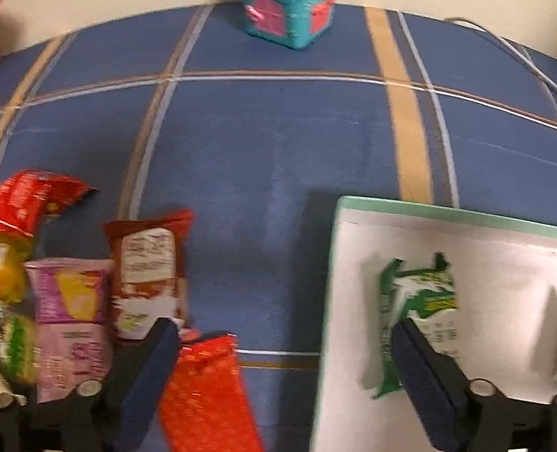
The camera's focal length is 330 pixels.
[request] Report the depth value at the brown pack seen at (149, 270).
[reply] 17.4 cm
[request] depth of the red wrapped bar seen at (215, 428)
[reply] 15.2 cm
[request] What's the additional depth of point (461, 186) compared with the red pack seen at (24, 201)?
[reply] 4.6 cm
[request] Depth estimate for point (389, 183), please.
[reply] 21.8 cm
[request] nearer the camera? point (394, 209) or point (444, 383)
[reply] Point (444, 383)
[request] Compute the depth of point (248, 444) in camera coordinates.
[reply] 14.8 cm
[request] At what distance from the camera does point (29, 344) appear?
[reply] 15.7 cm
